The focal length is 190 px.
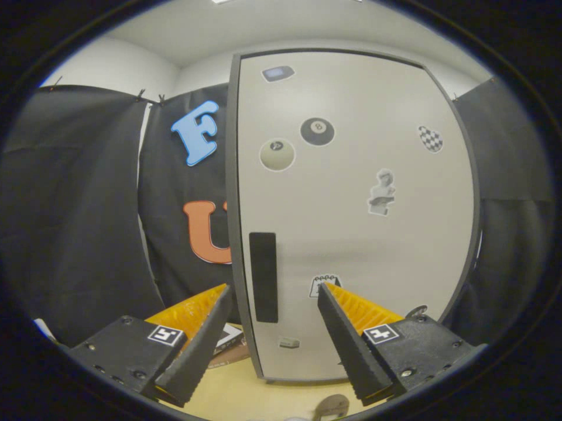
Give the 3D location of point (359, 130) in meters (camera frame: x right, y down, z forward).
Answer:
(0.099, -0.115, 0.206)

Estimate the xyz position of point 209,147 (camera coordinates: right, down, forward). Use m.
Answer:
(-0.348, -0.360, 0.854)

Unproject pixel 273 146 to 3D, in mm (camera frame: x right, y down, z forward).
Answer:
(-8, -92, 227)

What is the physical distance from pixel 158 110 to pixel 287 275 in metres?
1.32

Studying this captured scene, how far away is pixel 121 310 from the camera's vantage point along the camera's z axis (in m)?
0.60

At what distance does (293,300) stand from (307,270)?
0.187 ft

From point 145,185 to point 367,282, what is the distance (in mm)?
1120

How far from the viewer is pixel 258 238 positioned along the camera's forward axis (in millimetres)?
235

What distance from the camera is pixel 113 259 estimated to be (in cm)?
65.3

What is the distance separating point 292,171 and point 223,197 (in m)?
0.67

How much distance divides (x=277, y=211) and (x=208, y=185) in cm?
71.7

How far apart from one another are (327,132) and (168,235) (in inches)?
36.74

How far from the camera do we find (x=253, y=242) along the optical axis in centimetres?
23.6

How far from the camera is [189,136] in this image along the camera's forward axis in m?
0.87

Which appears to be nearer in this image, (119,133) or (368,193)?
(368,193)

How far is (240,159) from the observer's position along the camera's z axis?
0.23 meters

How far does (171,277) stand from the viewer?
85.3cm

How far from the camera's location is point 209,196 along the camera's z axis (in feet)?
2.77

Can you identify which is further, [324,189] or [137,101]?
[137,101]

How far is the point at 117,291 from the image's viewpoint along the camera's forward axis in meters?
0.62

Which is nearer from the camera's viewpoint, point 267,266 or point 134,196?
point 267,266
